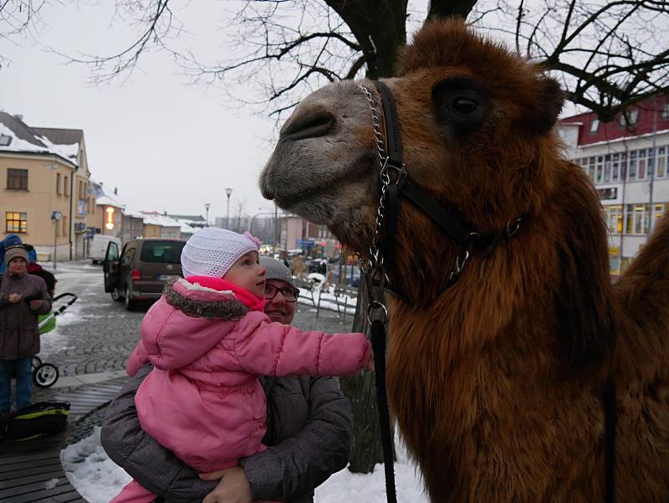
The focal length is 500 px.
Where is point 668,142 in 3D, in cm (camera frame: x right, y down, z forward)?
(2229, -725, 3341)

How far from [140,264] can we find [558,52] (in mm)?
13548

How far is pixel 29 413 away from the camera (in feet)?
18.5

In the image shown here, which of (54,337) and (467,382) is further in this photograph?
(54,337)

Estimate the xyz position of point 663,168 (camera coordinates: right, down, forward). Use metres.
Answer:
(22.98, -5.78, 34.97)

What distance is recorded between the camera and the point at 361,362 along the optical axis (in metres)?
1.79

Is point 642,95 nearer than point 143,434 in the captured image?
No

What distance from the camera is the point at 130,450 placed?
1928 millimetres

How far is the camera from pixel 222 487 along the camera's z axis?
1.87 m

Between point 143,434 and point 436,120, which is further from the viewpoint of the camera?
point 143,434

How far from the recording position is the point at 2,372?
616 cm

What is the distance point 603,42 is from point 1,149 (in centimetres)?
4578

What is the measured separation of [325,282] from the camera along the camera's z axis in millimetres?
22656

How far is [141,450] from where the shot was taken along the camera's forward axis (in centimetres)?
192

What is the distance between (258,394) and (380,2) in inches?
161

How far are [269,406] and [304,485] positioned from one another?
360 millimetres

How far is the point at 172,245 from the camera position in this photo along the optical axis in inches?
655

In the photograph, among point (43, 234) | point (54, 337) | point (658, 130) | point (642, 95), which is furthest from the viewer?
point (43, 234)

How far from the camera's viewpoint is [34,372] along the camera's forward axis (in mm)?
7570

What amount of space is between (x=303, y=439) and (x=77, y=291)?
71.2 feet

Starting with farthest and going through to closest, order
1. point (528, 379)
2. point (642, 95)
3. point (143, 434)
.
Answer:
point (642, 95) > point (143, 434) > point (528, 379)

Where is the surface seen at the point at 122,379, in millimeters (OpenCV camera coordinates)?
(-3568, 2154, 8430)

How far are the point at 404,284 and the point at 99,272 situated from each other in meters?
36.3
